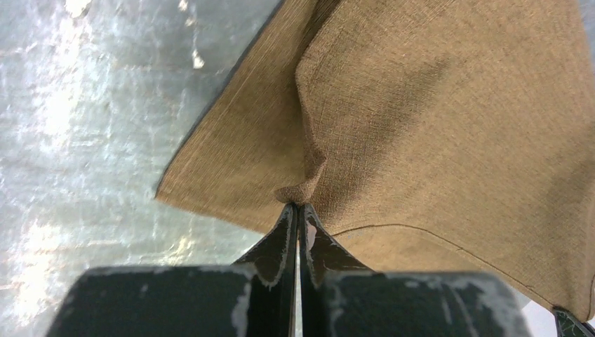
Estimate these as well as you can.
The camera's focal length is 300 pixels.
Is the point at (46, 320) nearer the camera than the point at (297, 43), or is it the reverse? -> Measured from the camera, the closer of the point at (46, 320) and the point at (297, 43) is the point at (297, 43).
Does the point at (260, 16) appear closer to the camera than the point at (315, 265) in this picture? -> No
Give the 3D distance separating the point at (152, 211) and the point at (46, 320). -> The real-world distance between the point at (152, 211) and the point at (46, 320) is approximately 4.2 inches.
